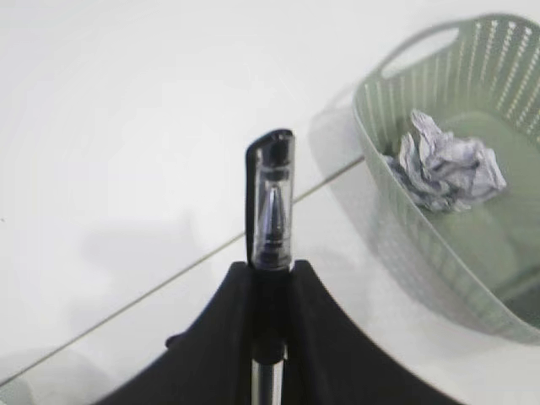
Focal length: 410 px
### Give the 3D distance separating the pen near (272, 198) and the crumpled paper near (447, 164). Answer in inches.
9.9

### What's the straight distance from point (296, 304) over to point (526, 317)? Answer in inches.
10.5

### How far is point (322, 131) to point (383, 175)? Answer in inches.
5.3

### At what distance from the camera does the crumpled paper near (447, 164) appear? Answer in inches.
12.5

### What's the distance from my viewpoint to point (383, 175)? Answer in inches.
11.2

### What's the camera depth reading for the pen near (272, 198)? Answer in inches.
4.1

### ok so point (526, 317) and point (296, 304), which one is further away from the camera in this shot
point (526, 317)

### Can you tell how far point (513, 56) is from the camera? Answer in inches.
12.5

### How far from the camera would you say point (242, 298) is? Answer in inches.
3.7

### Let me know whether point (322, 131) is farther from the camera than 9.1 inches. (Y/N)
Y

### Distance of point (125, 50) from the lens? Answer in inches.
20.7

